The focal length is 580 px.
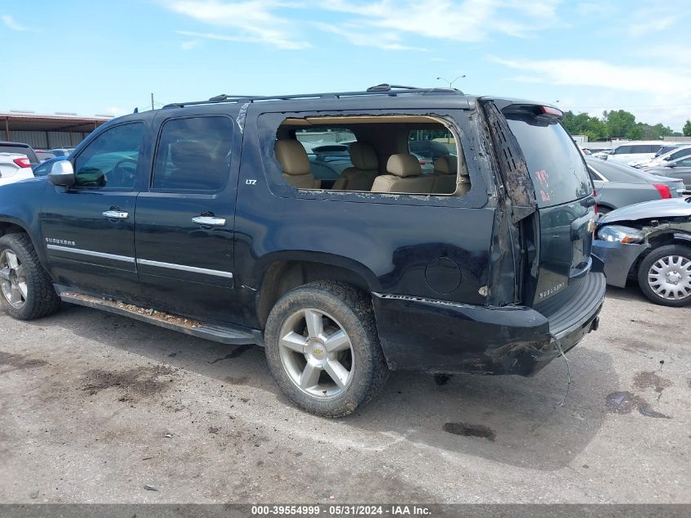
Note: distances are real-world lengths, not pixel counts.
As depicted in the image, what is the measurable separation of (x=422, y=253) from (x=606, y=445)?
1.58 metres

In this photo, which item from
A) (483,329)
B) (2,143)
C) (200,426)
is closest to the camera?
(483,329)

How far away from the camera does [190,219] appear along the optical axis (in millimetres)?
3995

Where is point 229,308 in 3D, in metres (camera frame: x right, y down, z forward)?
(-0.80, 0.34, 4.02)

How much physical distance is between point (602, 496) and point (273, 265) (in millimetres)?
2256

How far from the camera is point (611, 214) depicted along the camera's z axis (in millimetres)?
6631

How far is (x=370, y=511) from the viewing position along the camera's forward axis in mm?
2764

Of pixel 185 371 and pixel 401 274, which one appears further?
pixel 185 371

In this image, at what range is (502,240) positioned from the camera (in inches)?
118

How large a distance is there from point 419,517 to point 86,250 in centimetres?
341

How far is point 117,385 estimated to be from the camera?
4163 mm

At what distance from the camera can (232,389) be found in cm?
414

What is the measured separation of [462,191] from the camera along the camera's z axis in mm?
3082

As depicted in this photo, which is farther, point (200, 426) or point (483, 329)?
point (200, 426)

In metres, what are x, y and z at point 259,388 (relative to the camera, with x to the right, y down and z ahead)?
(-0.62, 0.92, 4.16)

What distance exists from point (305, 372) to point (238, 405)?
550 millimetres

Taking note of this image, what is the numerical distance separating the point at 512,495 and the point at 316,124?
2674 millimetres

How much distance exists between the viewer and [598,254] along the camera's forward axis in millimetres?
6455

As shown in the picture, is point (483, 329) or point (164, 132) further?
point (164, 132)

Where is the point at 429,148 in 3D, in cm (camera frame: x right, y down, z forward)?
(77, -102, 536)

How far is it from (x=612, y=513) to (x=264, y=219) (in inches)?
97.3

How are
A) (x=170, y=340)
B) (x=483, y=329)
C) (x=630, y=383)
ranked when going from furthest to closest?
(x=170, y=340) → (x=630, y=383) → (x=483, y=329)

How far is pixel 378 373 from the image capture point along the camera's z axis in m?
3.48
